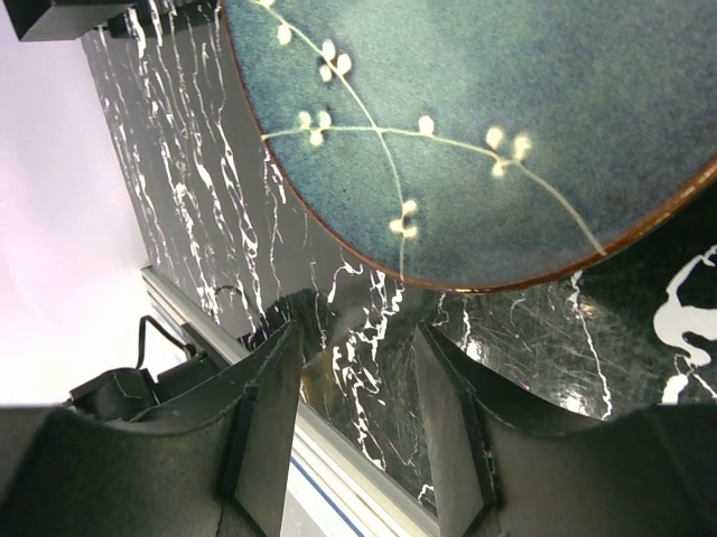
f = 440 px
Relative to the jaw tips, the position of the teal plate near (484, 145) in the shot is higher.
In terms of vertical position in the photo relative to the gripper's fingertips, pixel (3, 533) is further down.
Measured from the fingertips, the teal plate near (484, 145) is 7.3 cm away.
